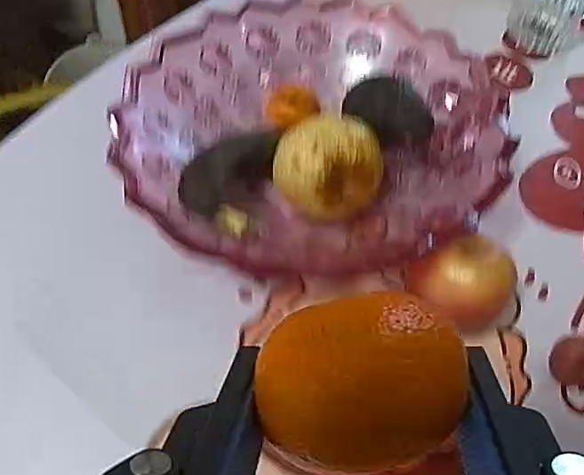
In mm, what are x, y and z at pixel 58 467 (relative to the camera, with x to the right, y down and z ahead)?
(-143, 136, 286)

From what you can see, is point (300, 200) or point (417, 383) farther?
point (300, 200)

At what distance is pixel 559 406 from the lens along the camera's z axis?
1.000 feet

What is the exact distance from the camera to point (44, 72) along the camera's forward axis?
1337 mm

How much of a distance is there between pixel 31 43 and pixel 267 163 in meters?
1.181

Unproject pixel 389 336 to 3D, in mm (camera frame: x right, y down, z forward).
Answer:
(18, 19, 100)

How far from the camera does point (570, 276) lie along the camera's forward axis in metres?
0.357

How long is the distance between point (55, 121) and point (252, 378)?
41.2cm

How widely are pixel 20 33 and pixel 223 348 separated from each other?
1.226m

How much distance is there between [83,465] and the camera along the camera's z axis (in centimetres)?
28.8

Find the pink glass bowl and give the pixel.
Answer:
(179, 85)

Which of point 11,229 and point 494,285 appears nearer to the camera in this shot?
point 494,285

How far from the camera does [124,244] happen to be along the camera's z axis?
374 millimetres

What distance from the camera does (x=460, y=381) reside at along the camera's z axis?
10.3cm

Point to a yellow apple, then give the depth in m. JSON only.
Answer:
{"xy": [327, 167], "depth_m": 0.334}

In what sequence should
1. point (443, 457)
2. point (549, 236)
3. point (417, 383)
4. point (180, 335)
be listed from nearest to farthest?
point (417, 383) → point (443, 457) → point (180, 335) → point (549, 236)

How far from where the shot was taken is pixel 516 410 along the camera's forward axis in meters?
0.096

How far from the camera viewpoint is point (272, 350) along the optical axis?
0.105 metres

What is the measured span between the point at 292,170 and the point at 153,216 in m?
0.093
